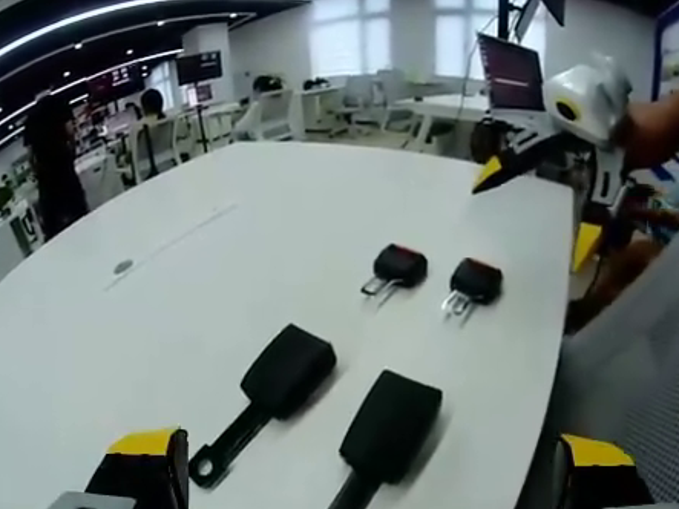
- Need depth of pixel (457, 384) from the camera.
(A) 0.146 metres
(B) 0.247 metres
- (B) 0.247 metres
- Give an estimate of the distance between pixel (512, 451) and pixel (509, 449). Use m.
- 0.003 metres
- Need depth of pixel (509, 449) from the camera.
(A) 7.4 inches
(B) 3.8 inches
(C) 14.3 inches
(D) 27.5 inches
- (A) 7.4 inches
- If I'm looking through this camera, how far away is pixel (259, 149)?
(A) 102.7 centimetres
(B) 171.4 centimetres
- (A) 102.7 centimetres
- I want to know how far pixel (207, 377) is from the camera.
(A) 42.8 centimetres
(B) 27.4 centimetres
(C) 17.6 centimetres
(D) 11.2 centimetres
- (B) 27.4 centimetres
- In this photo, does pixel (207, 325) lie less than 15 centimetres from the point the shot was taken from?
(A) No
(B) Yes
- (A) No
